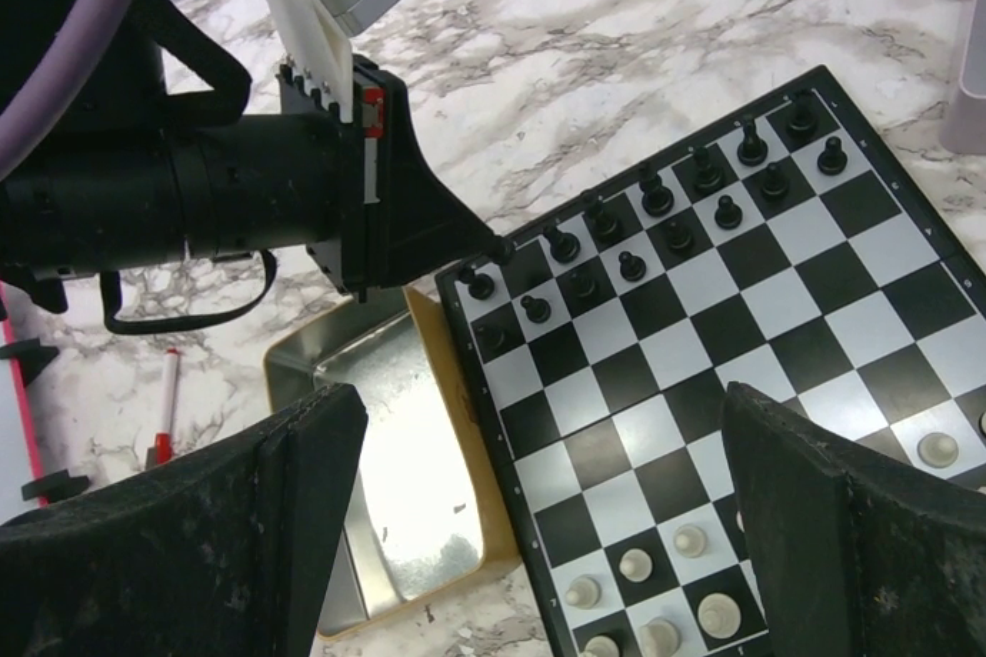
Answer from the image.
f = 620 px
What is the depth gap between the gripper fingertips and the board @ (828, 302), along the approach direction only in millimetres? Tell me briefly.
Around 137 millimetres forward.
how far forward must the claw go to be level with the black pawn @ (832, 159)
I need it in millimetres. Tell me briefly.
Roughly 209 millimetres.
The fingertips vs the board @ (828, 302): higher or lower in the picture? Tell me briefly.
The fingertips are lower in the picture.
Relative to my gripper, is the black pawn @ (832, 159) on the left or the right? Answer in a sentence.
It's right for the black pawn @ (832, 159).
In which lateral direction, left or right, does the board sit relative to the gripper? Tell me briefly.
My answer: right.
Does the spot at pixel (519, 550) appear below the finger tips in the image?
Yes.
